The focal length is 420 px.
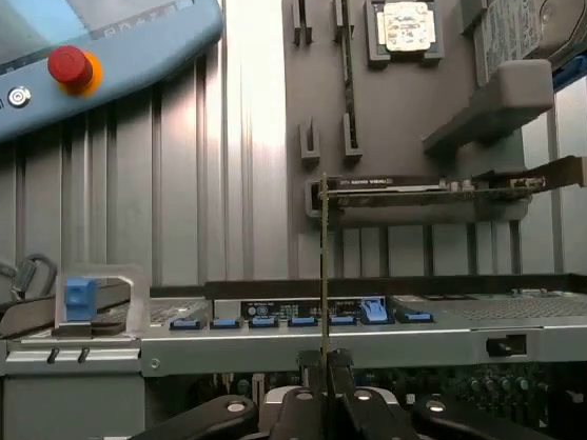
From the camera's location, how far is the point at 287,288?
1.134 ft

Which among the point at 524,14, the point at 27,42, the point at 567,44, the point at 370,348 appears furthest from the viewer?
the point at 27,42

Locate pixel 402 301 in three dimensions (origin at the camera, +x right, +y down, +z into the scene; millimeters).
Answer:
(83, 62, 312)

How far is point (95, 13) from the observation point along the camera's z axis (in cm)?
34.2

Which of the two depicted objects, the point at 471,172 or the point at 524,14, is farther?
the point at 471,172

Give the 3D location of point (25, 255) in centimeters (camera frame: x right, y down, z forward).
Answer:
(-23.1, 3.1, 35.9)

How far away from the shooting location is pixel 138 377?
19.5 cm

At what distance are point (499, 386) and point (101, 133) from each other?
0.404 m

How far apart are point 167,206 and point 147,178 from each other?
3.1cm

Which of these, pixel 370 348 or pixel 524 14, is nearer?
pixel 370 348

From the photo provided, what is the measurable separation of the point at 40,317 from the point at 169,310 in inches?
3.23

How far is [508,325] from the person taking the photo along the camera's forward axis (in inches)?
7.94

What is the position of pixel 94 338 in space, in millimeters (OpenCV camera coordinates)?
(-96, 57, 199)

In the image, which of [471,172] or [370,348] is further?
[471,172]

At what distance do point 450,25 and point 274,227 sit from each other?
0.792ft

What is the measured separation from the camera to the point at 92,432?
0.194 meters

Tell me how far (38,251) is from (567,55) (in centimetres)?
42.2

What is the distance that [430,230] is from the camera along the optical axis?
1.204 feet

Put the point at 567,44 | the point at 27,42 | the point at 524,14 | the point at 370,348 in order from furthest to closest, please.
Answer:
the point at 27,42 → the point at 524,14 → the point at 567,44 → the point at 370,348

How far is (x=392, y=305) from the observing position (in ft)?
1.035

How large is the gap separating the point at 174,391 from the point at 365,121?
0.259 meters

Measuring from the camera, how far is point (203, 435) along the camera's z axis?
0.281ft

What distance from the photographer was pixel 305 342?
0.192 m
